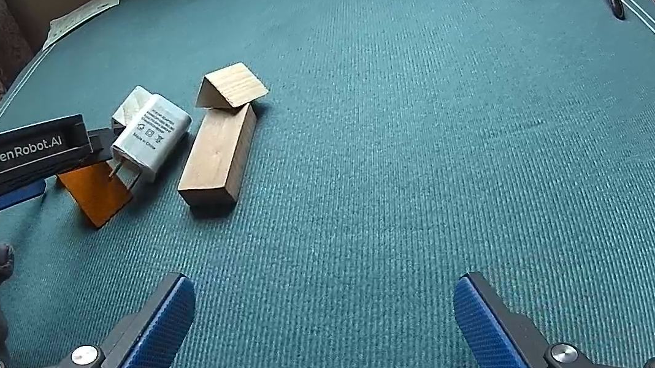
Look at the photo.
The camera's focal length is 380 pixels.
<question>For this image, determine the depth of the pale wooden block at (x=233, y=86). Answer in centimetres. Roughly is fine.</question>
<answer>Approximately 21 centimetres</answer>
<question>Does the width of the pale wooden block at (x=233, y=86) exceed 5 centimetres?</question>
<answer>No</answer>
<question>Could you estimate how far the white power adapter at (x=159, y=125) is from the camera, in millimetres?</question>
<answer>Approximately 196 millimetres</answer>
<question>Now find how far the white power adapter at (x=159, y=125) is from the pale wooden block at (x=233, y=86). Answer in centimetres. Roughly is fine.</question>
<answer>Approximately 5 centimetres</answer>
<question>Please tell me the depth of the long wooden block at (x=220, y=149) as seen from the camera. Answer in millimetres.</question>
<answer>Approximately 186 millimetres</answer>
